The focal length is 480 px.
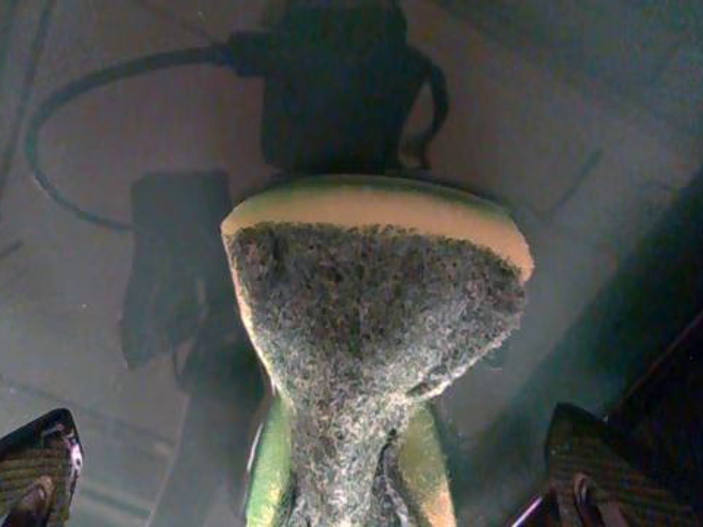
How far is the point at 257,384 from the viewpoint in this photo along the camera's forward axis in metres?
0.117

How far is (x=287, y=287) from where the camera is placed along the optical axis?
0.082 metres

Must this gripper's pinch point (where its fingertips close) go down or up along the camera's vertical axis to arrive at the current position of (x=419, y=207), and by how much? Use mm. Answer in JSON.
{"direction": "up", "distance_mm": 43}

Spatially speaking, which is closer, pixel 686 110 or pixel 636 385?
pixel 686 110

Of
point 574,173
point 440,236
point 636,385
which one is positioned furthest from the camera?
point 636,385

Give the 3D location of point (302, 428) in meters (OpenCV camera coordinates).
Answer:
(-0.010, 0.033, 0.094)

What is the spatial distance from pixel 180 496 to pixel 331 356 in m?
0.080

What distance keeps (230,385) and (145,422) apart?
0.084 feet

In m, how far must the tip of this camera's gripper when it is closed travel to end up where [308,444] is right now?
0.002

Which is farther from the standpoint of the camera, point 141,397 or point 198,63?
point 141,397

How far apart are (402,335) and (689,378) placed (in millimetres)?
76

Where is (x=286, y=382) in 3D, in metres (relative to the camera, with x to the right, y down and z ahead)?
(-0.012, 0.023, 0.089)

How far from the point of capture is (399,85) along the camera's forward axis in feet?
0.305

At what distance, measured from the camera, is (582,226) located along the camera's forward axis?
0.107m

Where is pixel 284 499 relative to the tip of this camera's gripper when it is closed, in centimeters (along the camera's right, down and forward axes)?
(-0.7, 1.9, 1.1)

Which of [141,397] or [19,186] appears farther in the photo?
[141,397]

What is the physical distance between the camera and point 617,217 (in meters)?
0.107

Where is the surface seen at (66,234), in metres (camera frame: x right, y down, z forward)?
(-0.062, -0.006, 0.099)

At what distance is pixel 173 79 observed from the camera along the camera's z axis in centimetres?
8.9

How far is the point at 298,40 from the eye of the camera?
0.088m

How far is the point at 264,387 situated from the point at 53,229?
2.39 inches

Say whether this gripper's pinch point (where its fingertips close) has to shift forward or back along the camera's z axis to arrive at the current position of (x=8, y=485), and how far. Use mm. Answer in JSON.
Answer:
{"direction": "back", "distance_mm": 25}

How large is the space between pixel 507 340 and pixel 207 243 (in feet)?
0.242

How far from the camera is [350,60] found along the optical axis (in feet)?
0.297

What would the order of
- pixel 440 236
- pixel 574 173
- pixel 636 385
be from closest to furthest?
pixel 440 236 → pixel 574 173 → pixel 636 385

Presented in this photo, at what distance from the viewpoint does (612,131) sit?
0.099 meters
